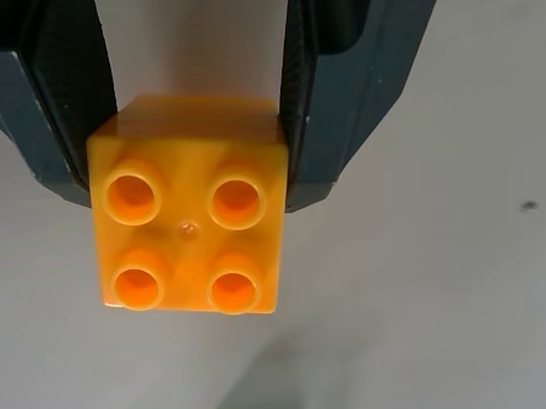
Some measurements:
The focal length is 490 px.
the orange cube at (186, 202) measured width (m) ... 0.032
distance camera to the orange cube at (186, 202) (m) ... 0.080
